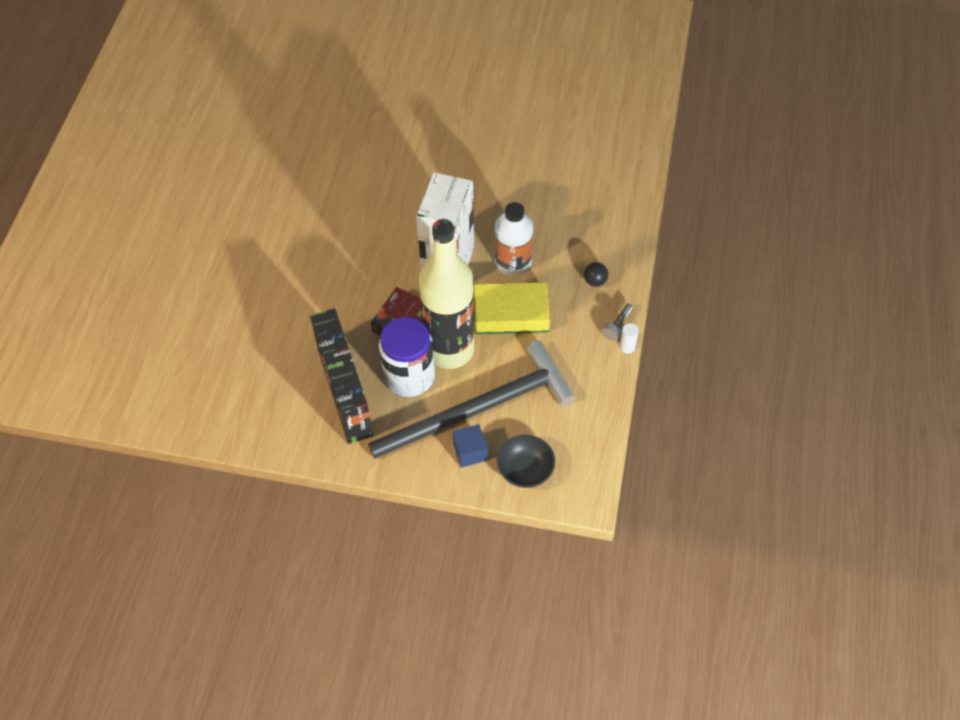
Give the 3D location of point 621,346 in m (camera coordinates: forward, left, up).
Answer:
(1.835, -0.218, 0.021)

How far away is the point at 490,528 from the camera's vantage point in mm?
2570

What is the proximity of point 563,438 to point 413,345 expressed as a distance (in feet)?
0.860

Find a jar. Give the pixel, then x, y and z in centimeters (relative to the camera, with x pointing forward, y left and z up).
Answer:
(407, 356), at (170.8, 10.4, 0.5)

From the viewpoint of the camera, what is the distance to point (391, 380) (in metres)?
1.769

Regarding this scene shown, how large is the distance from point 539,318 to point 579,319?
7.5 centimetres

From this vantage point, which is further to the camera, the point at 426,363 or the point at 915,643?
the point at 915,643

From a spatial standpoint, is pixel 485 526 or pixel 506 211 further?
pixel 485 526

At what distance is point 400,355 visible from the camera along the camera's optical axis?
1.709 meters

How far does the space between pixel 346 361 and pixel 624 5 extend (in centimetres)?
96.8

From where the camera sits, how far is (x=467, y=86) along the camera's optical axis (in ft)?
7.010

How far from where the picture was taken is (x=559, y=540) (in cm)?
255.4

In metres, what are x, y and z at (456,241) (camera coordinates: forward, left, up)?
(1.793, 0.035, 0.178)

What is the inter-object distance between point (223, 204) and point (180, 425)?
42.1 centimetres

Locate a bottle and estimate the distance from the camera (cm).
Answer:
(447, 299), 166.8 cm

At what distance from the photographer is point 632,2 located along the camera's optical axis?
2.247 metres

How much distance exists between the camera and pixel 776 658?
2.416m

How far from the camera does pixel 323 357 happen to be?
1.725 metres

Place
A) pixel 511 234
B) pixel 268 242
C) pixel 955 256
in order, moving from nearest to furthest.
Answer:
pixel 511 234
pixel 268 242
pixel 955 256
